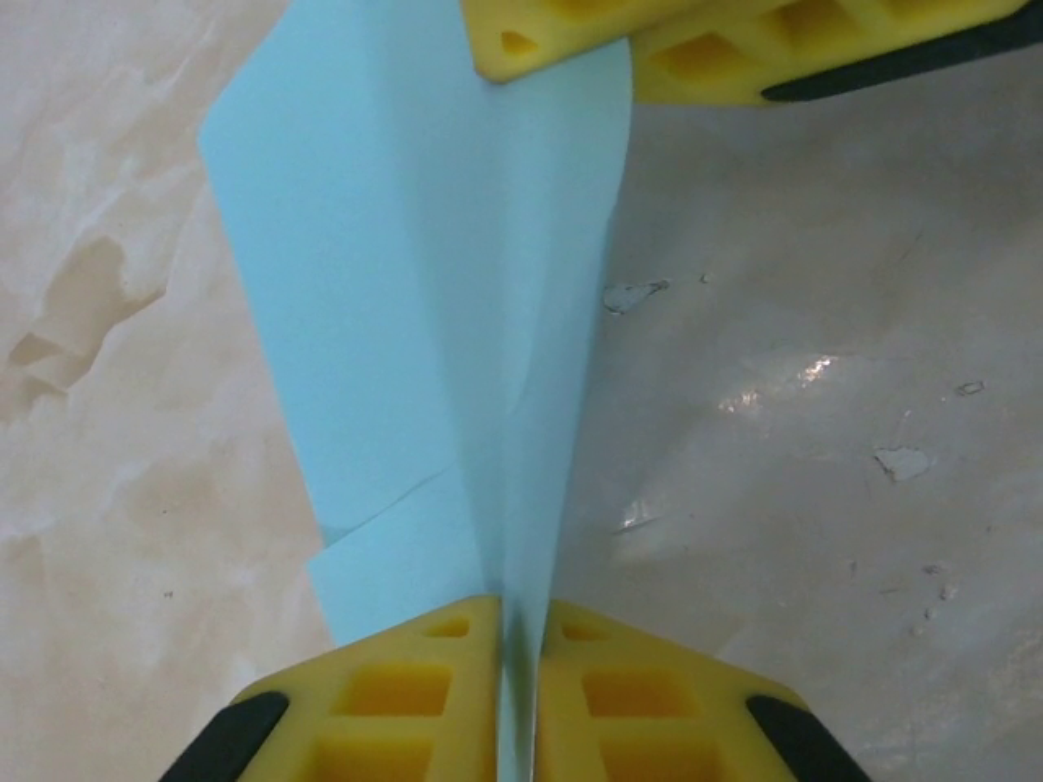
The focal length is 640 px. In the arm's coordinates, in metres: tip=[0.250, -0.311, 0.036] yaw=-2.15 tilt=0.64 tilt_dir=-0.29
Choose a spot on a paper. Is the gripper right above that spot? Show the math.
Paper: at (418, 207)
Going straight down, the gripper lands at: (540, 606)
Gap right in the picture ≈ -0.024 m
Gap up in the picture ≈ 0.076 m
Picture right, in the arm's axes = (cos(yaw), sin(yaw)) = (cos(-2.15), sin(-2.15)) = (-0.547, -0.837)
Picture up, in the arm's axes = (-sin(yaw), cos(yaw)) = (0.837, -0.547)
Move = gap right * picture right + gap up * picture up = -0.024 * (-0.547, -0.837) + 0.076 * (0.837, -0.547) = (0.077, -0.021) m
New position = tip + move = (0.250, -0.311) + (0.077, -0.021) = (0.327, -0.332) m
Length of the move = sqrt(0.077^2 + (-0.021)^2) = 0.080 m
Lined up (within 0.02 m)? 0.080 >= 0.02, so no
